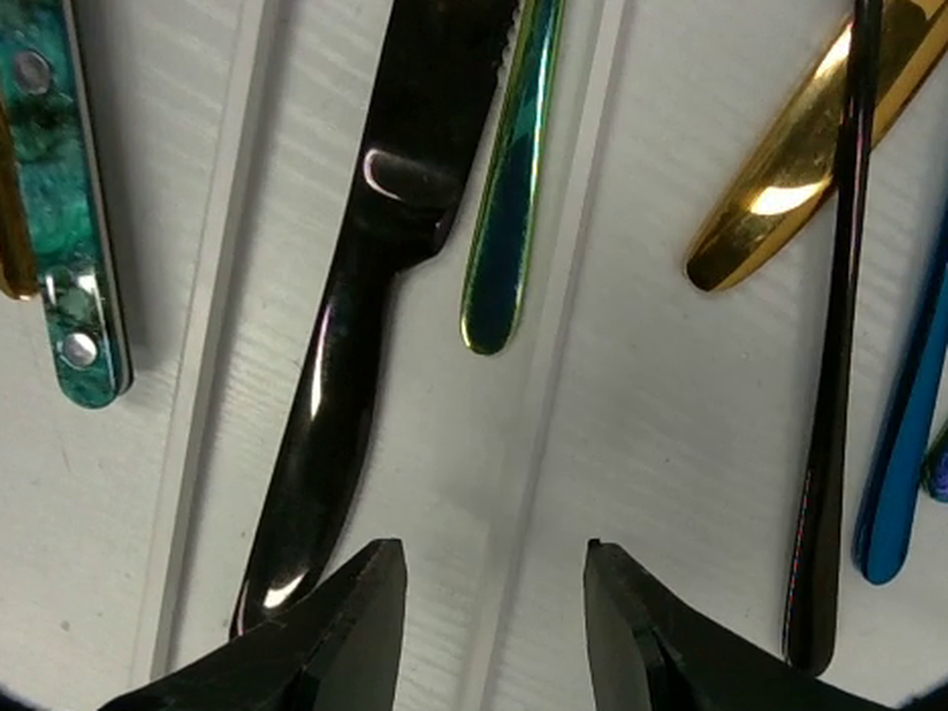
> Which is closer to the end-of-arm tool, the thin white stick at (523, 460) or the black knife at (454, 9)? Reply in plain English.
For the thin white stick at (523, 460) versus the black knife at (454, 9), the item nearer the tool tip is the thin white stick.
